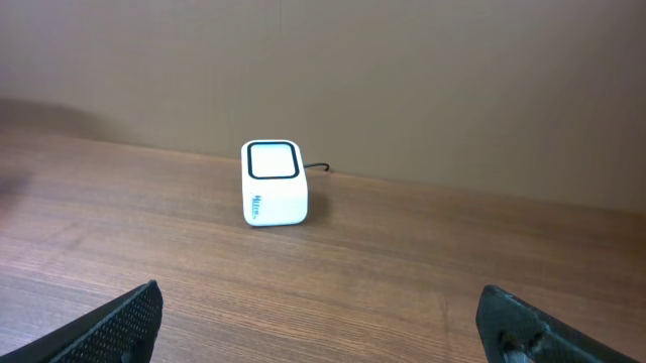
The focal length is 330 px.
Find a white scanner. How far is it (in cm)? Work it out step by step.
Position in the image: (275, 182)
Edges: (242, 183), (305, 181)
Size in pixels = √((305 − 242)² + (183 − 181)²) = 63 px
Physical size ≈ 8.7 cm
Depth = focal length × physical size / size in pixels = 330 × 8.7 / 63 = 45.6 cm
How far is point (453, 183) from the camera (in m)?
0.607
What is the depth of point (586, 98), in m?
0.506
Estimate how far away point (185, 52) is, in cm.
61.0
